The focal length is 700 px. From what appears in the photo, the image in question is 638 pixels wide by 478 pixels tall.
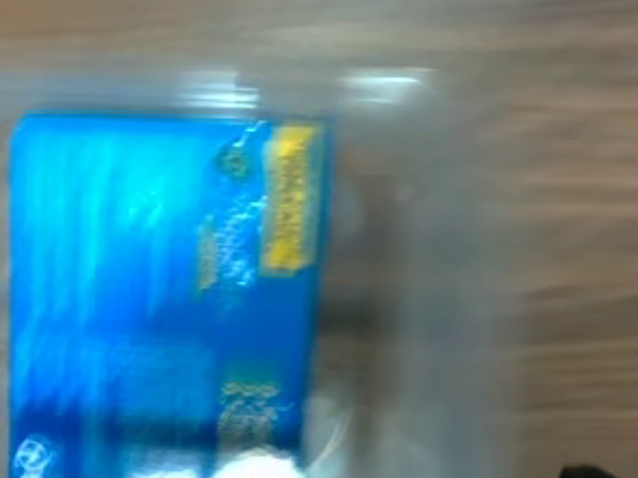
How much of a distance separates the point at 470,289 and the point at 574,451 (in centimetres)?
5.7

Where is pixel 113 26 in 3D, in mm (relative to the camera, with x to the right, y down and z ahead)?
(-60, -62, 199)

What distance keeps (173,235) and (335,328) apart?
6.6cm

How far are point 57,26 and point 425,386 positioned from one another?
0.153 metres

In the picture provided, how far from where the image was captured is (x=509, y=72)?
0.657 feet

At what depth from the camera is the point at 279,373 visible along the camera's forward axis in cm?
17.0

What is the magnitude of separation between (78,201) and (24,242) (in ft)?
0.058

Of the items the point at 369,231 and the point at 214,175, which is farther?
the point at 369,231

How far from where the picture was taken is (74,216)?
0.164 metres

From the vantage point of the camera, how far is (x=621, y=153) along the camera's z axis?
20.3 centimetres

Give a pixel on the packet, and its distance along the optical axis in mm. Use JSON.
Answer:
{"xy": [156, 339], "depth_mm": 168}

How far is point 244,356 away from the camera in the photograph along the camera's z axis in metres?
0.169

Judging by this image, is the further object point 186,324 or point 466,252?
point 466,252

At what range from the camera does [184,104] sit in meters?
0.202

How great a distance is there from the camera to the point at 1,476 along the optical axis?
0.218 metres

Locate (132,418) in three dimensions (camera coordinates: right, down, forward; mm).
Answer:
(-47, 45, 171)

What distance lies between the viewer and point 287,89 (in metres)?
0.201
